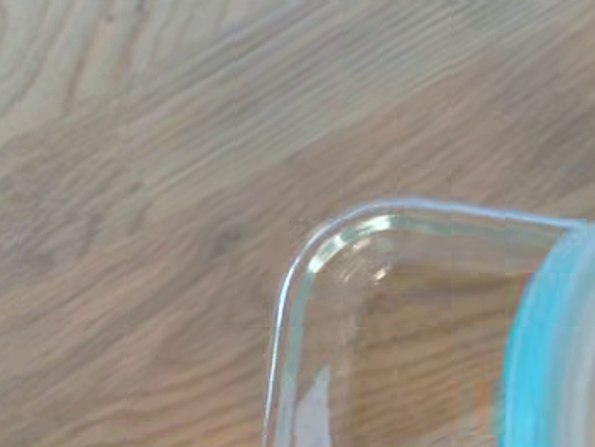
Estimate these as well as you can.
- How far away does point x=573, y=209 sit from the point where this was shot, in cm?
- Maybe 32.7 centimeters.
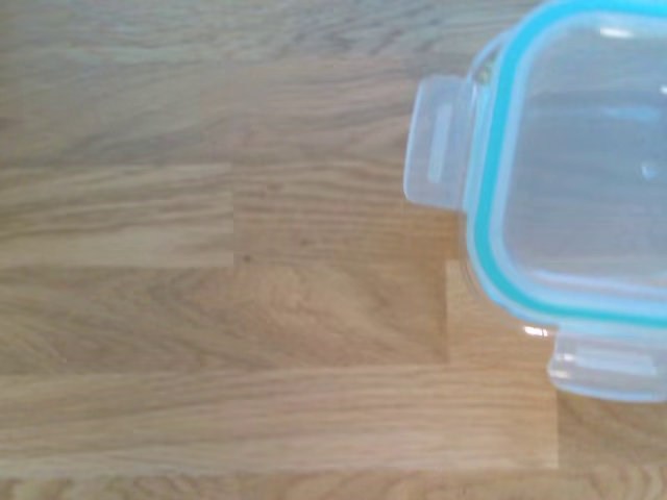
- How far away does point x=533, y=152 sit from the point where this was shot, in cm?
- Maybe 29.2 centimeters.
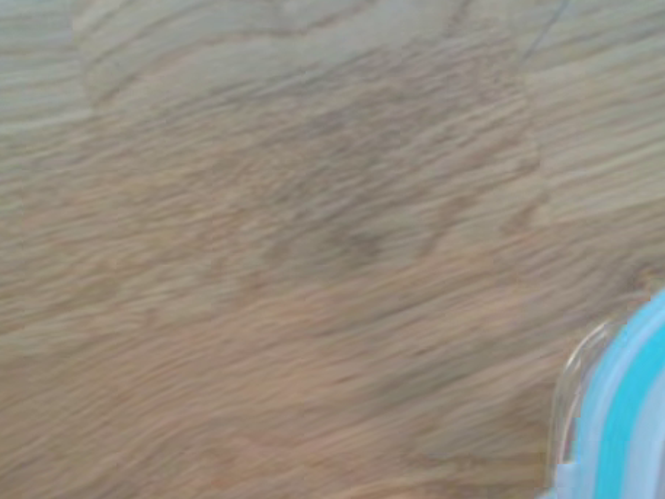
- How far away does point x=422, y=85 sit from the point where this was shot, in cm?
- Maybe 20.7 centimeters.
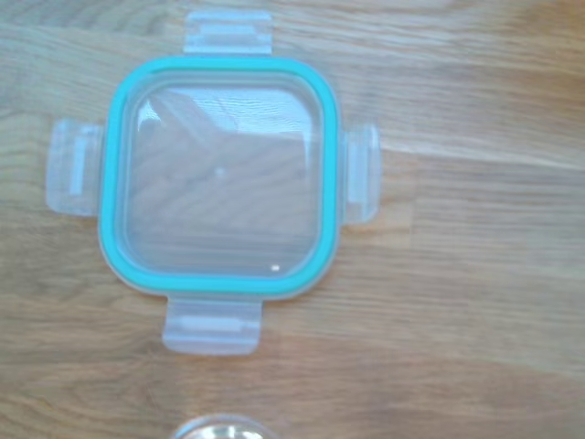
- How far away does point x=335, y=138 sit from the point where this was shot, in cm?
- Maybe 29.5 centimeters.
